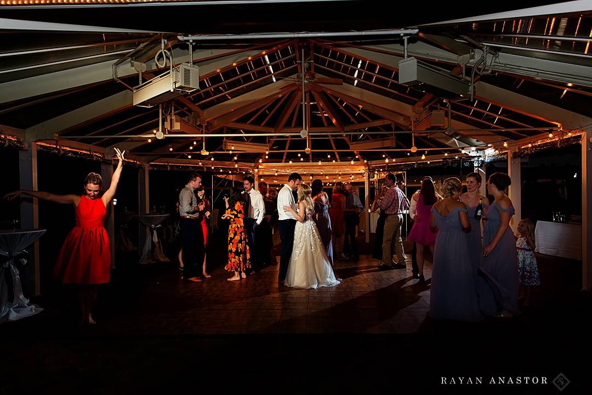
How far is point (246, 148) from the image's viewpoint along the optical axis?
1150 cm

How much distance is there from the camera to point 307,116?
10.6m

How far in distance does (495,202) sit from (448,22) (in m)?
2.21

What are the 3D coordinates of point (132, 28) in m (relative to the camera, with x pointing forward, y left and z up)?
(3.35, 1.35, 1.40)

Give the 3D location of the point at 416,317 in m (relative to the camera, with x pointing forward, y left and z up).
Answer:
(4.57, -1.36, -1.36)

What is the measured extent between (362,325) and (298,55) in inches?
186

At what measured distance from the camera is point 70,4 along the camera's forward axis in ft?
9.12

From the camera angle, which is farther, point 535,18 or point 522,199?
point 522,199

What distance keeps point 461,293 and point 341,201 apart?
4899 millimetres

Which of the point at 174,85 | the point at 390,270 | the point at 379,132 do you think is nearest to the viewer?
the point at 174,85

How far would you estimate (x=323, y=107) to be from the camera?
10492mm

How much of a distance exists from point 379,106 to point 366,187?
4988mm

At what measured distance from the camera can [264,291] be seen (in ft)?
19.6

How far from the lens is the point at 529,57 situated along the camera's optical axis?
453 centimetres

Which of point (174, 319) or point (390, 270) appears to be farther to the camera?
point (390, 270)

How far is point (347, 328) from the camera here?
4.20 metres

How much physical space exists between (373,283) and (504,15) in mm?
4314

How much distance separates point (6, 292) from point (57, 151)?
283 centimetres

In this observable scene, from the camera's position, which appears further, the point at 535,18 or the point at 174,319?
the point at 174,319

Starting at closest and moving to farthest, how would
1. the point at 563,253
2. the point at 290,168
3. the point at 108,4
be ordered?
the point at 108,4 → the point at 563,253 → the point at 290,168

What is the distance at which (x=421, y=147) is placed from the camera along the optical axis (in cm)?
1291

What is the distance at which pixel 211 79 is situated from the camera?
7414 millimetres

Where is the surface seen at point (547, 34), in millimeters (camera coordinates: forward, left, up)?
(4035, -2515, 1623)
